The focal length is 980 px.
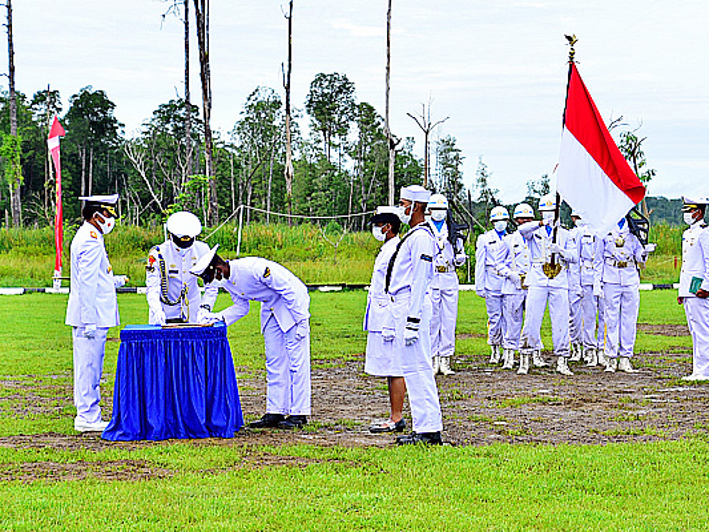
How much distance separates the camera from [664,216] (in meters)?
63.2

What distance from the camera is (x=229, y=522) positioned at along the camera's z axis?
589 cm

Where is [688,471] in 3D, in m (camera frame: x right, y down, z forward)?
(2.44, 1.50, 7.18)

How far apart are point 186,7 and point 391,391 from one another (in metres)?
31.3

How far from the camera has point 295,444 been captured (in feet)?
27.4

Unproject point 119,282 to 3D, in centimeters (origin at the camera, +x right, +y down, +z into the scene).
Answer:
(-231, 16, 964)

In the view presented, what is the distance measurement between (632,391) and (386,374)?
166 inches

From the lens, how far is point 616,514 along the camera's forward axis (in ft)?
19.8

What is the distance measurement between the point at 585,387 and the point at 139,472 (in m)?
6.36

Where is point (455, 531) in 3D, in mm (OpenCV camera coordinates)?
(587, 1541, 5716)

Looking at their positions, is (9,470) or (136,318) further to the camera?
(136,318)

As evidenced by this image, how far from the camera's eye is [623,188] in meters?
10.3

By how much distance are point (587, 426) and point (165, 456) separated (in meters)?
3.94

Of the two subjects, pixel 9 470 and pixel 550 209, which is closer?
pixel 9 470

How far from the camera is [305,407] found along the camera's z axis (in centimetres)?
931

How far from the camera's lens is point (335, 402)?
1081cm

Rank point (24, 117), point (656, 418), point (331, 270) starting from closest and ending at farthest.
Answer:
point (656, 418), point (331, 270), point (24, 117)

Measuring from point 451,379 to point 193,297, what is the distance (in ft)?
13.3

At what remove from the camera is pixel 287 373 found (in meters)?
9.35

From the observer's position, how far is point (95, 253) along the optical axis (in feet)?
30.3

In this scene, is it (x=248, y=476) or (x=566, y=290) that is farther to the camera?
(x=566, y=290)

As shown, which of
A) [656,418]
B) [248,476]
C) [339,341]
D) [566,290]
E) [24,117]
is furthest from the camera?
[24,117]

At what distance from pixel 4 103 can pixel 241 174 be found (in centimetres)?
1972
